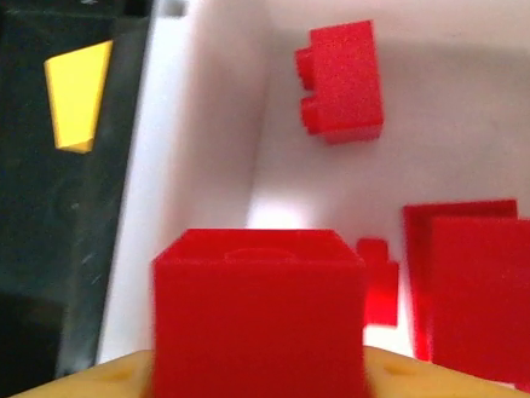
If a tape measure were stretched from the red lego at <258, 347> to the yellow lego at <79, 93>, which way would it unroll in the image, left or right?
left
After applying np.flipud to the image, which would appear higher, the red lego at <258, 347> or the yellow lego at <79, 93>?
the red lego
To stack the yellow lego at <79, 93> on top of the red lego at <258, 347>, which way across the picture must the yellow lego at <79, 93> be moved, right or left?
right
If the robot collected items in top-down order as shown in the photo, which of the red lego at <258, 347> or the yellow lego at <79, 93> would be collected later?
the red lego
